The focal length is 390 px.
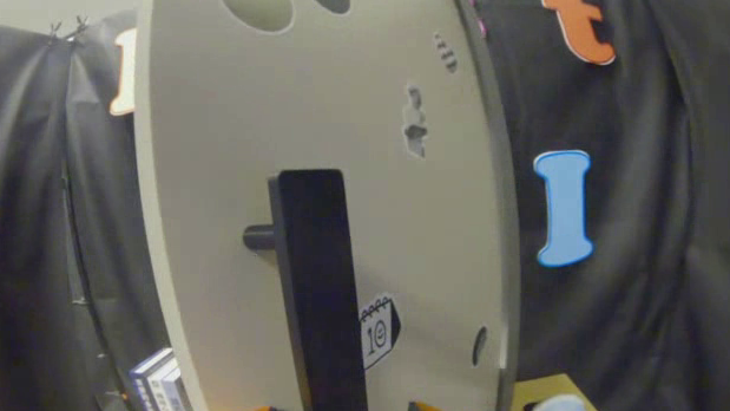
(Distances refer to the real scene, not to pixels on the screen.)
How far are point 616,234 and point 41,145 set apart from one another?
153.9 cm

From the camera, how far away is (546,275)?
2.873ft

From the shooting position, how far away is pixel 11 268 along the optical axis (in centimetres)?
63.6

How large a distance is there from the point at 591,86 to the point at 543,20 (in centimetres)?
23.6

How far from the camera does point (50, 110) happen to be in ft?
2.56

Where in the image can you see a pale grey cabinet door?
[331, 116]

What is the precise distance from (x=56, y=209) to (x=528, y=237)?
47.72 inches

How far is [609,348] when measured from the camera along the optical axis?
0.88 meters

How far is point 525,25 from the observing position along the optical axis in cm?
85.0

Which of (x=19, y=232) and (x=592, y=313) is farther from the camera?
(x=592, y=313)

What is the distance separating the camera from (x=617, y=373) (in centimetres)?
88.4

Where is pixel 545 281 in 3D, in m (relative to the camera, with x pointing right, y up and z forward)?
(0.455, -0.202, 0.877)

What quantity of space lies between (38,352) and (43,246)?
31.9 cm

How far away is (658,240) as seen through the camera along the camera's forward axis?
2.807 ft

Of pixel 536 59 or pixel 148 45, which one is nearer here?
pixel 148 45

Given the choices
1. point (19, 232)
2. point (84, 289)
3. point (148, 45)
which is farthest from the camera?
point (84, 289)

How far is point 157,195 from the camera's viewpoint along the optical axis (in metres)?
0.10

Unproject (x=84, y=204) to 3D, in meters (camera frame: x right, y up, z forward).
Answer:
(-0.743, 0.033, 0.840)
